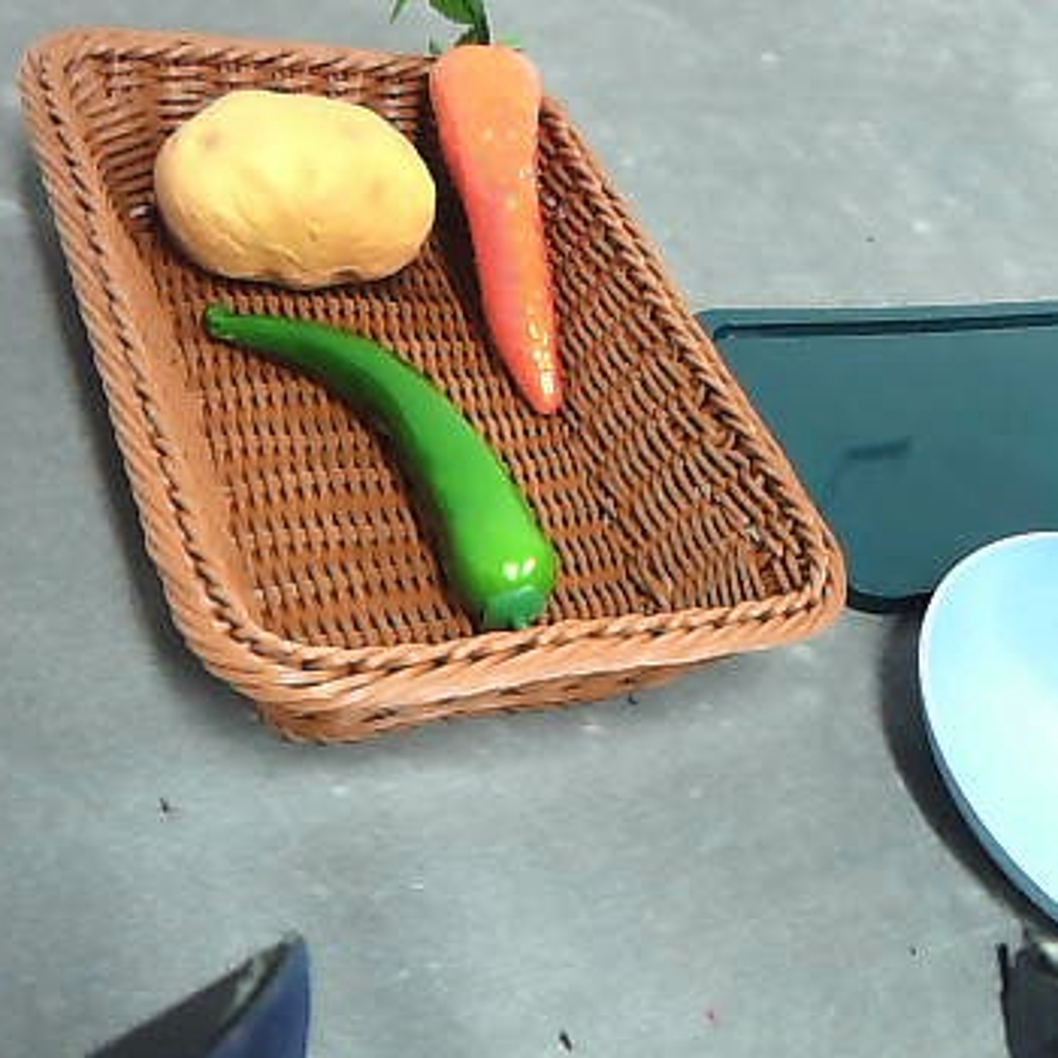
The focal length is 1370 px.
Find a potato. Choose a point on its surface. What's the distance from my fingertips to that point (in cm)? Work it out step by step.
Where the fingertips would meet: pixel (662, 981), depth: about 13.3 cm
Potato: pixel (291, 185), depth: about 45.2 cm
Ahead = object depth - fingertip depth = 45.2 - 13.3 = 31.9 cm
Right of the fingertips: about -12.2 cm
Down from the fingertips: about -19.7 cm
Distance = sqrt(ahead^2 + right^2 + down^2) = sqrt(31.9^2 + (-12.2)^2 + (-19.7)^2) = 39.4 cm
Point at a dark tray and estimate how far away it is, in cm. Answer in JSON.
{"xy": [989, 430], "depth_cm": 59.3}
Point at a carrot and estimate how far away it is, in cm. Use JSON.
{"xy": [500, 185], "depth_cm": 48.9}
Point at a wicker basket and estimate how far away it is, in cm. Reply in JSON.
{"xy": [699, 494], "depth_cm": 44.8}
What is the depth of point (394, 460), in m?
0.457
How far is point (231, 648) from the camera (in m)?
0.327
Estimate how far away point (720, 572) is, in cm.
43.7
